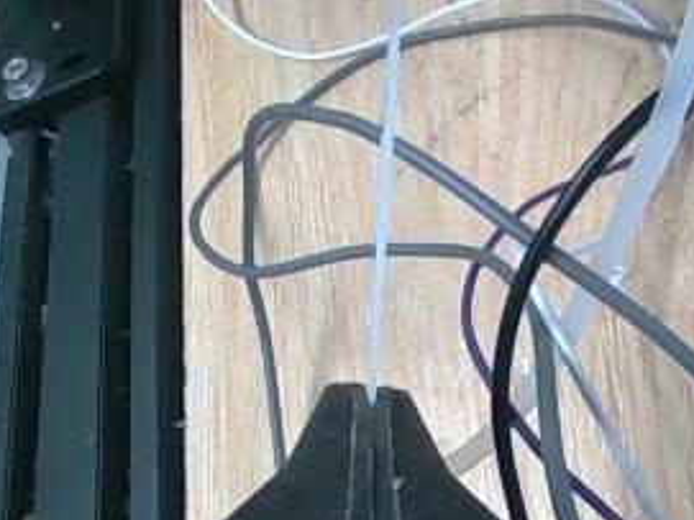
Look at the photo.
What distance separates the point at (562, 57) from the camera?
26.6 centimeters

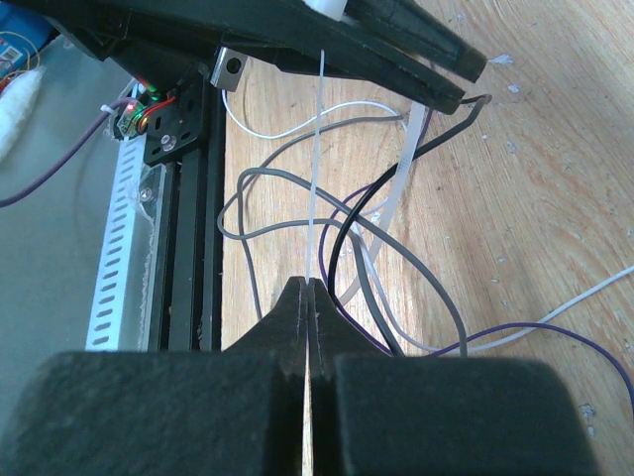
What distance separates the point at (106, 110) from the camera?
43.8 centimeters

